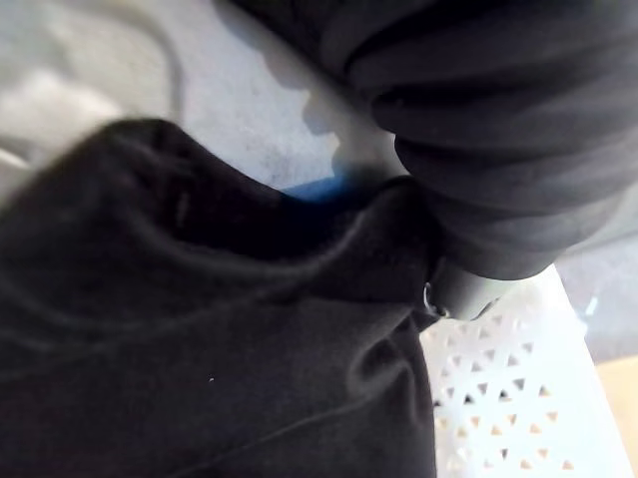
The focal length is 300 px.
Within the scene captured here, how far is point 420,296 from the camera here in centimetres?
8.6

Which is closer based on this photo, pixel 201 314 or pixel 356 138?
pixel 201 314

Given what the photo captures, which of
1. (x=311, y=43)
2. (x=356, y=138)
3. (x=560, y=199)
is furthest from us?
(x=356, y=138)

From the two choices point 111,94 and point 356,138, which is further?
point 356,138

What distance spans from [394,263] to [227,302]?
4.5 centimetres

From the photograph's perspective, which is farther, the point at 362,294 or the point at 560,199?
the point at 362,294

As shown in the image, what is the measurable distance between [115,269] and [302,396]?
0.164 feet

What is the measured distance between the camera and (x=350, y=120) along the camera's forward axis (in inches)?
3.57

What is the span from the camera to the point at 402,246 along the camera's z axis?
8.3cm

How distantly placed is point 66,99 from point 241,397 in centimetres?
7.2

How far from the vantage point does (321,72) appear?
8.2 cm

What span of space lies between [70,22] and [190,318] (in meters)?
0.066

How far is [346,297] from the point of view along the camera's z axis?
78 mm

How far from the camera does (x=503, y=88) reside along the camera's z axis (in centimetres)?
4.3

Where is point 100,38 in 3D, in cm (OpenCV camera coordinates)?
(-4.6, -4.2, 6.5)

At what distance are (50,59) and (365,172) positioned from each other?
7.9 centimetres

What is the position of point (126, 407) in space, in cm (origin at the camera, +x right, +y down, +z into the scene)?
(-3.6, 3.1, 5.6)

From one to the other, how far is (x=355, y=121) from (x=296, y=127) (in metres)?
0.018

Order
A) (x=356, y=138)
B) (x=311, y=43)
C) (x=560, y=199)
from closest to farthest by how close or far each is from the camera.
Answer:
(x=560, y=199) < (x=311, y=43) < (x=356, y=138)

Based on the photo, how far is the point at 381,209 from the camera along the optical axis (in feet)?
0.266

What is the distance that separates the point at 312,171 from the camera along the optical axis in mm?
92

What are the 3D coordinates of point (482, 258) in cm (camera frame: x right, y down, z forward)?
(3.8, 0.5, 6.9)

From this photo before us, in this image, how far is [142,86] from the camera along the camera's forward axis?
0.070 m
